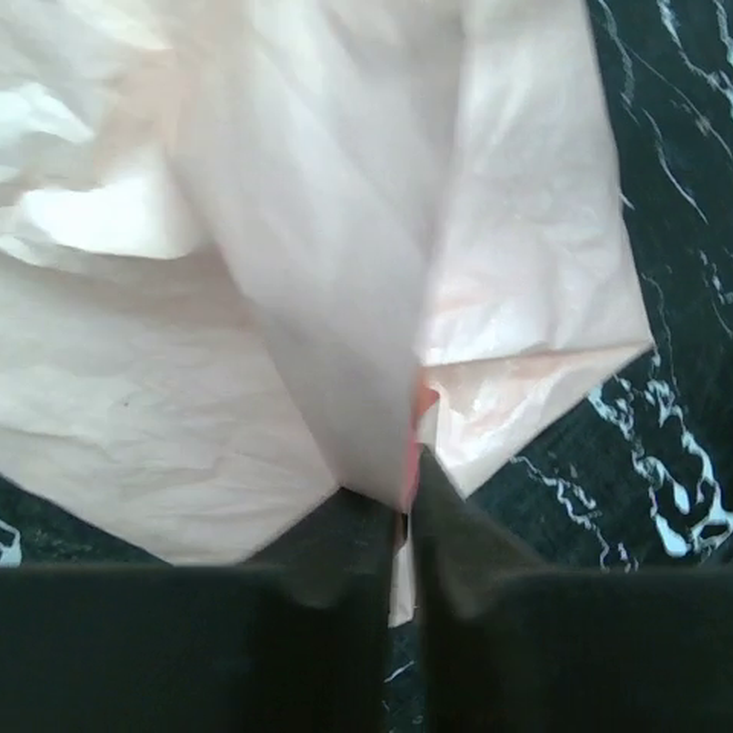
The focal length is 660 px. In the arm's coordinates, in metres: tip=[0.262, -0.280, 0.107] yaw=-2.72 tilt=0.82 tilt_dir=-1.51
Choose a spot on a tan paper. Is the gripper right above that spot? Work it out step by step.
Tan paper: pixel (38, 151)
Going straight down, the gripper lands at: (318, 396)
Offset right in the image ≈ -0.080 m
Offset up in the image ≈ 0.074 m
Image right, in the arm's axes = (cos(yaw), sin(yaw)) = (cos(-2.72), sin(-2.72)) = (-0.912, -0.409)
Image up, in the arm's axes = (-sin(yaw), cos(yaw)) = (0.409, -0.912)
Move = offset right × image right + offset up × image up = -0.080 × (-0.912, -0.409) + 0.074 × (0.409, -0.912) = (0.103, -0.035) m
Goal = tip + move = (0.262, -0.280) + (0.103, -0.035) = (0.365, -0.315) m
Distance to move = √(0.103² + (-0.035)²) = 0.109 m
Lined up (within 0.02 m)? 0.109 ≥ 0.02, so no
